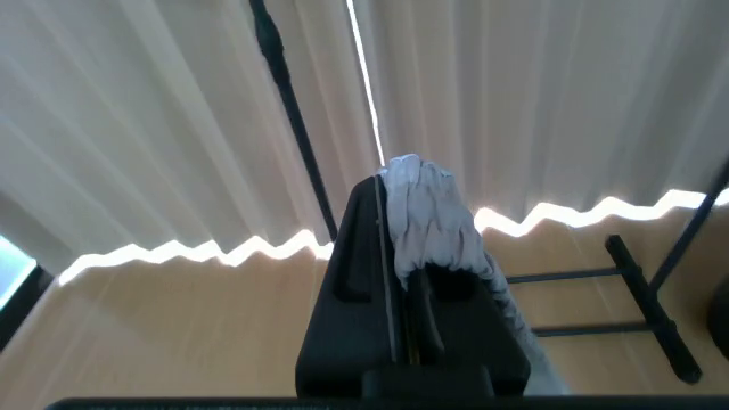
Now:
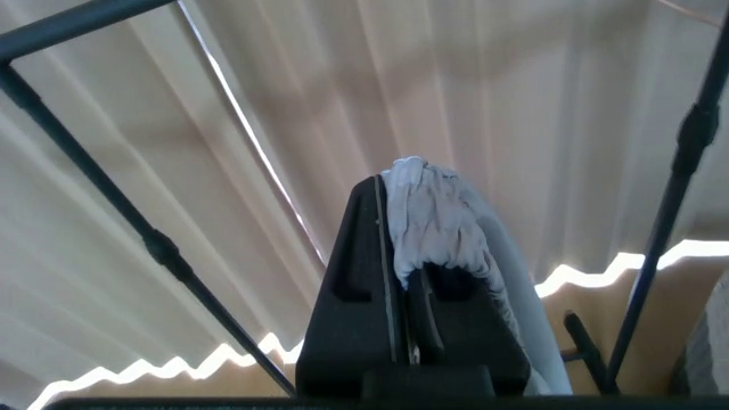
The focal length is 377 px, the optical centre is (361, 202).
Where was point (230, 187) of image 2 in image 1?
[304, 44]
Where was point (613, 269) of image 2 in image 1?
[662, 203]
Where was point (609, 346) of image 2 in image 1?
[652, 269]
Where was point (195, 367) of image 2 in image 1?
[226, 253]
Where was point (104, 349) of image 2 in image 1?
[142, 221]
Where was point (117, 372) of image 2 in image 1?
[150, 249]
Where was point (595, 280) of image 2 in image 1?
[642, 213]
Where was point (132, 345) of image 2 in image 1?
[170, 221]
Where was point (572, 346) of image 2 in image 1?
[611, 265]
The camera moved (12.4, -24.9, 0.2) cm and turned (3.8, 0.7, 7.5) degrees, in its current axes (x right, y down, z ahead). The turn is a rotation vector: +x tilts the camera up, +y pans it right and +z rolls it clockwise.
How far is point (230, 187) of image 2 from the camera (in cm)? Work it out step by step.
Same point in image 1: (304, 44)
Lens distortion: small
With the camera's turn undone = (304, 44) rotated by (-3.8, -0.7, -7.5) degrees = (283, 81)
Parallax in y = 81 − 187 = -106 px
Pixels from centre = 81 − 202 = -121 px
Depth = (focal length × move down − pixels from centre × move ahead) ÷ parallax = (377 × (-24.9) − (-121) × 0.2) ÷ (-106) = (-9387.3 − (-24.2)) ÷ (-106) = -9363.1 ÷ (-106) = 88.3 cm
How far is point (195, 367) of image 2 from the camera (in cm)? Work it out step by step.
Same point in image 1: (226, 253)
Lens distortion: small
With the camera's turn undone = (226, 253) rotated by (-3.8, -0.7, -7.5) degrees = (229, 297)
Parallax in y = 297 − 367 = -70 px
Pixels from centre = 297 − 202 = 95 px
Depth = (focal length × move down − pixels from centre × move ahead) ÷ parallax = (377 × (-24.9) − 95 × 0.2) ÷ (-70) = (-9387.3 − 19) ÷ (-70) = -9406.3 ÷ (-70) = 134.4 cm
